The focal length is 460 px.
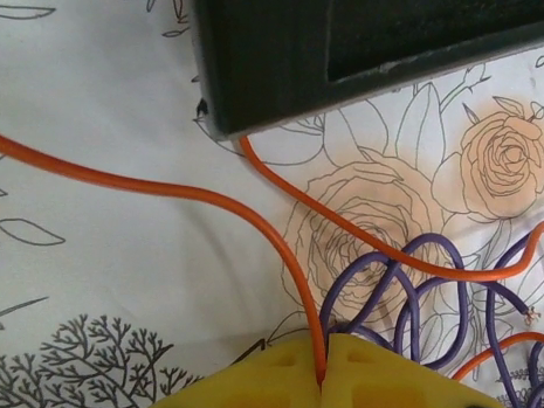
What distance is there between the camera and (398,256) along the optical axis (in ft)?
0.313

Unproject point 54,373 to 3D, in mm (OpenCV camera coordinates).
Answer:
(-39, 30, 85)

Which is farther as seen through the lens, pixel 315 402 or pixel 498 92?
pixel 498 92

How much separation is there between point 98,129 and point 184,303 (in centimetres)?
3.6

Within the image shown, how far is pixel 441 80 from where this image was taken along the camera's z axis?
101mm

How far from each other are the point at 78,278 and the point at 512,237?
97 millimetres

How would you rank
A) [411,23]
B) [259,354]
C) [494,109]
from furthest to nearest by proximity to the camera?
[494,109] > [259,354] > [411,23]

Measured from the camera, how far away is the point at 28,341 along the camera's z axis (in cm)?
8.4

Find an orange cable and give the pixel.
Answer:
(167, 189)

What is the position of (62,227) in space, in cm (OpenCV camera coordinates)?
(-3.7, 0.4, 8.4)

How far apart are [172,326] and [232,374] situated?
0.061 ft

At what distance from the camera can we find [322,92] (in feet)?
0.195

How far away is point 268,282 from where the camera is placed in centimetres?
9.3

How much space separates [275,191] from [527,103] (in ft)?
0.222

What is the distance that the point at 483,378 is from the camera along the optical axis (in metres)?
0.107

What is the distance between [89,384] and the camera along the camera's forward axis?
8.6 cm

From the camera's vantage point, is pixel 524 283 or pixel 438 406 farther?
pixel 524 283

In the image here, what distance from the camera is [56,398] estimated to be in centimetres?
8.5
